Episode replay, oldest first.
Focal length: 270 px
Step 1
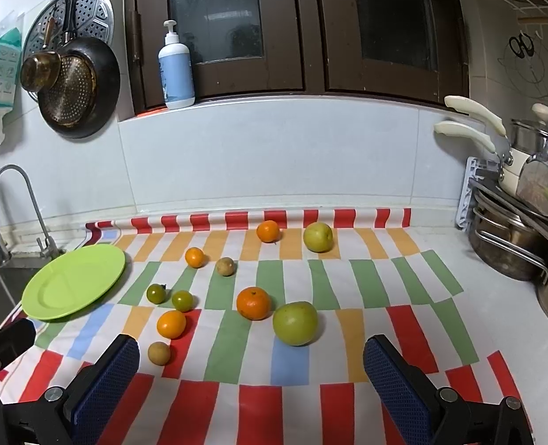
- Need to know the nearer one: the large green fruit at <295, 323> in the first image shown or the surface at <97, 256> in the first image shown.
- the large green fruit at <295, 323> in the first image shown
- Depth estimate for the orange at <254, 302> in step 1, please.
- approximately 30 centimeters
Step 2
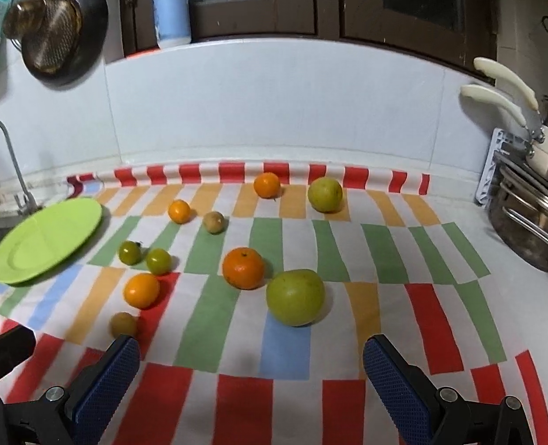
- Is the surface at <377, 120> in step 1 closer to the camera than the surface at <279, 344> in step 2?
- no
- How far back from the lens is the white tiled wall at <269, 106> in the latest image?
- approximately 41 centimeters
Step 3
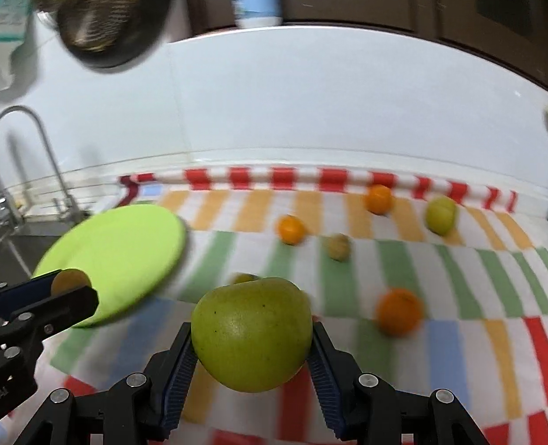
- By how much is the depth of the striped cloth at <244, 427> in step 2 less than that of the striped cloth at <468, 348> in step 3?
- 3 centimeters
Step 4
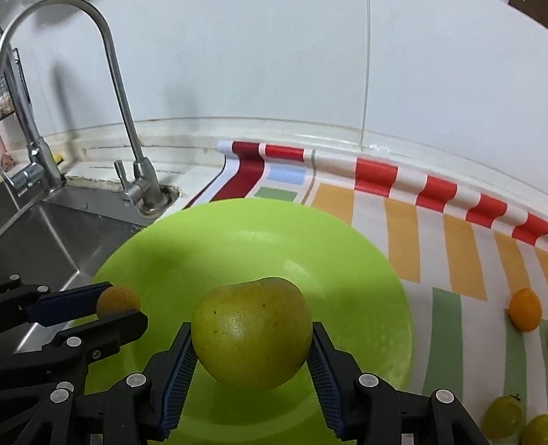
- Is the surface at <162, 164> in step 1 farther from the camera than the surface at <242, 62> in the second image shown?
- yes
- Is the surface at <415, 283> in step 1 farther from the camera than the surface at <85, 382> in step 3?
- yes
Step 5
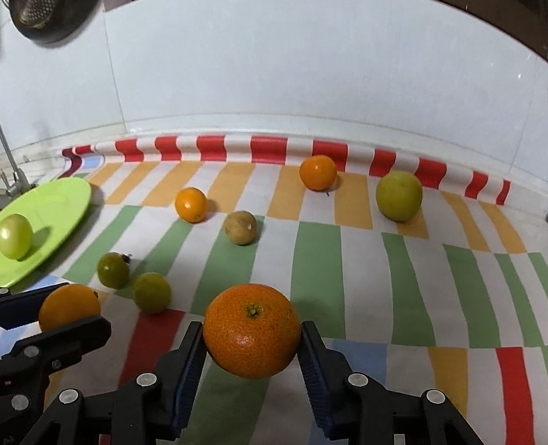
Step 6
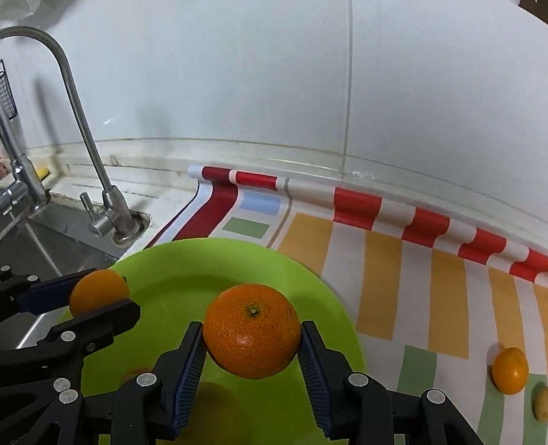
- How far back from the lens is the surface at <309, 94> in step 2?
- approximately 40 centimeters
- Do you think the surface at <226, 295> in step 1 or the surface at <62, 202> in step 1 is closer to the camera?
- the surface at <226, 295> in step 1
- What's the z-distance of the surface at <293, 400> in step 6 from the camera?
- approximately 13 centimeters
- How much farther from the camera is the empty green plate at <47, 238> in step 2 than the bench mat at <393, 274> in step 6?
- 11 centimeters
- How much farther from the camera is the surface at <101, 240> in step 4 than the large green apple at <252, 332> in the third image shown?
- 18 centimeters
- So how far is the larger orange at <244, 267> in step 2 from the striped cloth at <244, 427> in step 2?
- approximately 14 centimeters
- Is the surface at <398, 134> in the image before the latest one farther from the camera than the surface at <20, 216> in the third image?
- no
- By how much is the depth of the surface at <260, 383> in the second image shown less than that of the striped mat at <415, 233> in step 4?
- 5 centimeters
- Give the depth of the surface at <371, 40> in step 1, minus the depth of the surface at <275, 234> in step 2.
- 11 centimeters
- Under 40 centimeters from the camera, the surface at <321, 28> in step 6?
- yes
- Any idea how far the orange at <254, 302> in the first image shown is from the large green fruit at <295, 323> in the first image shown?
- approximately 6 centimeters
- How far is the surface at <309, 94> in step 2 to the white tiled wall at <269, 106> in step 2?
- approximately 7 centimeters
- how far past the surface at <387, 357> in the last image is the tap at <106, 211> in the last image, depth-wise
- approximately 10 centimeters
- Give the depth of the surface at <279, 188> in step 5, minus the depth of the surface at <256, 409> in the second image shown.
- 14 centimeters
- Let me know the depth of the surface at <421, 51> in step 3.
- approximately 28 centimeters
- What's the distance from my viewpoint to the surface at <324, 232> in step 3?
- approximately 33 centimeters
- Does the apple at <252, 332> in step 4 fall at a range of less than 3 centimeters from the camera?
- no
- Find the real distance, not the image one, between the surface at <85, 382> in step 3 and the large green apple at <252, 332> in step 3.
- approximately 20 centimeters
